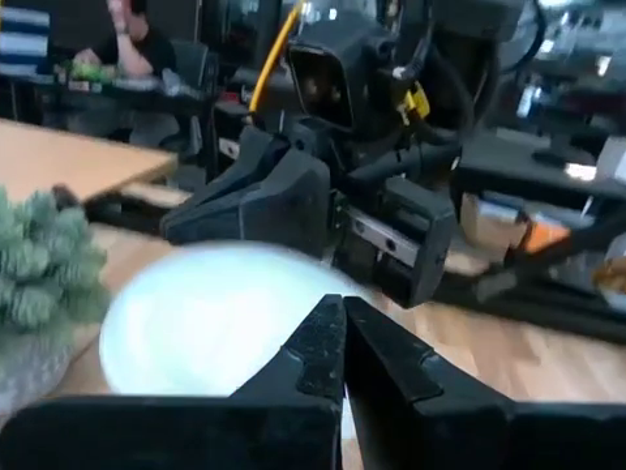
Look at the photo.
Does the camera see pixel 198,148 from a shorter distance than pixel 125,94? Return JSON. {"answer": false}
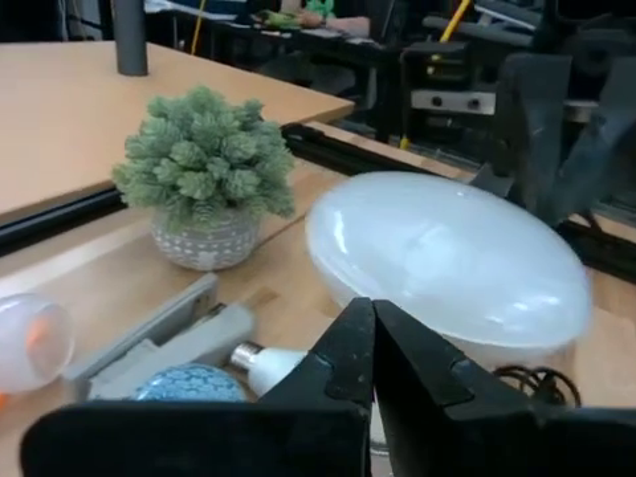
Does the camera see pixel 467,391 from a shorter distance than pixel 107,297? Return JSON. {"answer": true}
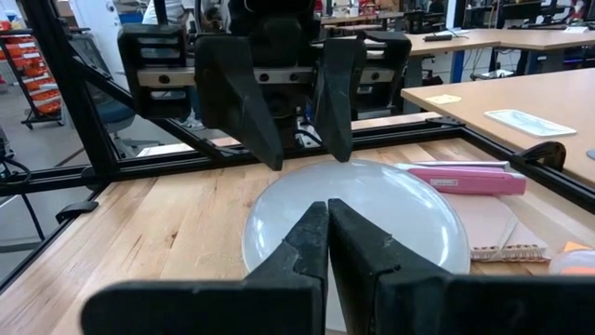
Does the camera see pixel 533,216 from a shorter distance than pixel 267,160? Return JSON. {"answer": false}
